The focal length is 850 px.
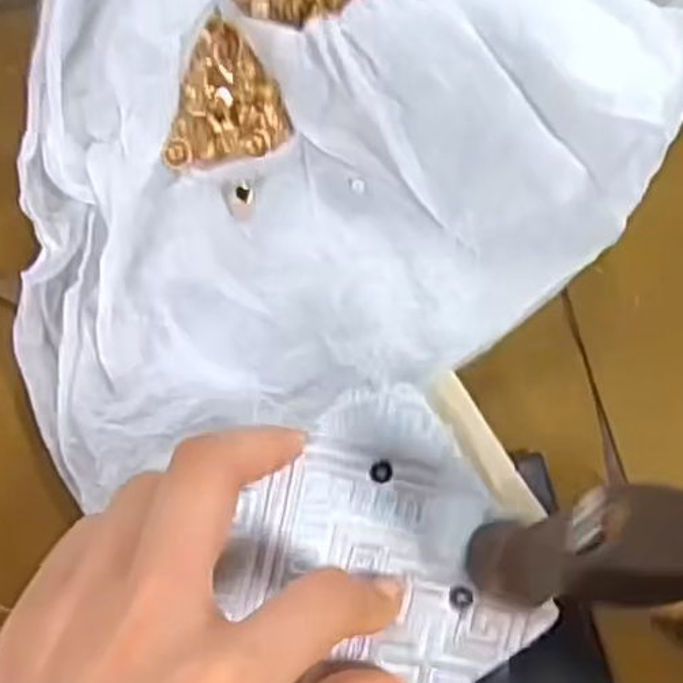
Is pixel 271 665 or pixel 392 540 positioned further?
pixel 392 540

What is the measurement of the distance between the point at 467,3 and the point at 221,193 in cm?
9.6

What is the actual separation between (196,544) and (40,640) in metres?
0.045

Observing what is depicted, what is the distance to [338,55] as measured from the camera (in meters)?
0.283

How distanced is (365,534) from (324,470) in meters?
0.024

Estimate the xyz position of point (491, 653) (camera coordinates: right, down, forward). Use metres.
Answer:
(0.048, 0.099, 0.258)

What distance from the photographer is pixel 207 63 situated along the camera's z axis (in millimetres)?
304

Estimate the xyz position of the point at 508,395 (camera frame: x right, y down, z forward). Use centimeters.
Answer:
(5.8, 2.0, 29.5)

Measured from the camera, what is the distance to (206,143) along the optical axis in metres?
0.296

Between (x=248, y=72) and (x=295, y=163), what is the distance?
0.033m

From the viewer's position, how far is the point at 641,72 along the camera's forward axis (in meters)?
0.260

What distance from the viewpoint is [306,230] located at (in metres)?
0.296

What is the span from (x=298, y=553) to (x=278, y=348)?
0.224 ft

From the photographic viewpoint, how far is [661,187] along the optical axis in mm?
319

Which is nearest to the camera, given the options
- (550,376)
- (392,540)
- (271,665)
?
(271,665)

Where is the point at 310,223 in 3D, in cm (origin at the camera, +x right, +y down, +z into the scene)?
(-1.0, -3.8, 29.7)

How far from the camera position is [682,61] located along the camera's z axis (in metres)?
0.260

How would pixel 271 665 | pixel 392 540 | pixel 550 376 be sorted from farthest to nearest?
pixel 550 376
pixel 392 540
pixel 271 665

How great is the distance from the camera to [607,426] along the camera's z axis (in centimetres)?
29.0

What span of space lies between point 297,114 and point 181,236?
0.185 ft

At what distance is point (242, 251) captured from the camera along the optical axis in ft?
0.955

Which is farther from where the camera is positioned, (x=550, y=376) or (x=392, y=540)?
(x=550, y=376)
